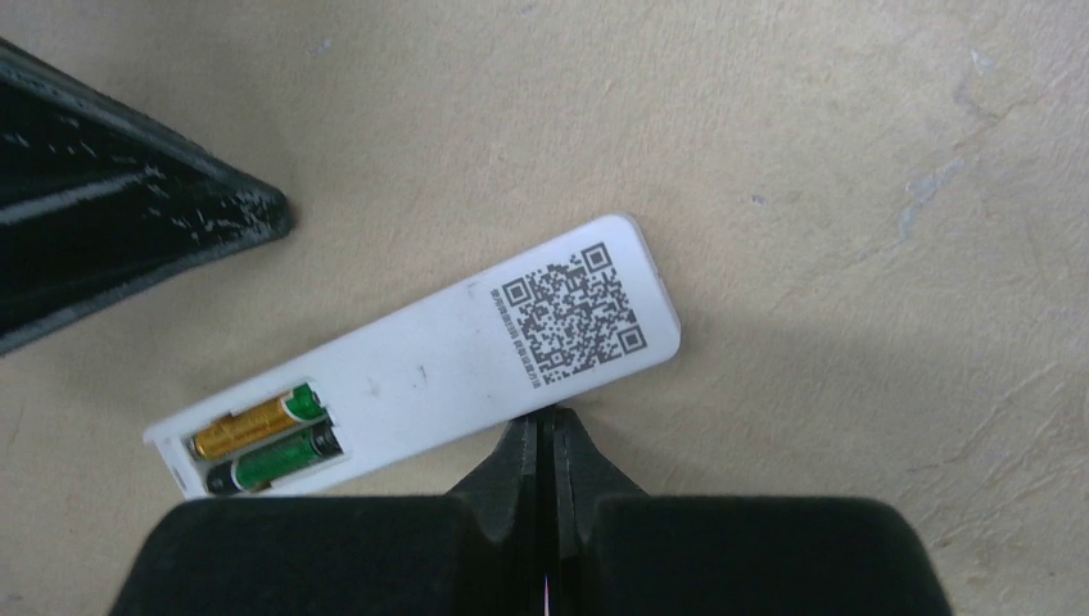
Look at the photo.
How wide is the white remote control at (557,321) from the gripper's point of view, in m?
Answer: 0.034 metres
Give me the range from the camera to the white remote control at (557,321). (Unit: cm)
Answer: 12.6 centimetres
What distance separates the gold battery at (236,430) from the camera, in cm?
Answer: 14.9 centimetres
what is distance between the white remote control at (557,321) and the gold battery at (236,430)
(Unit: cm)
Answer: 9.4 centimetres
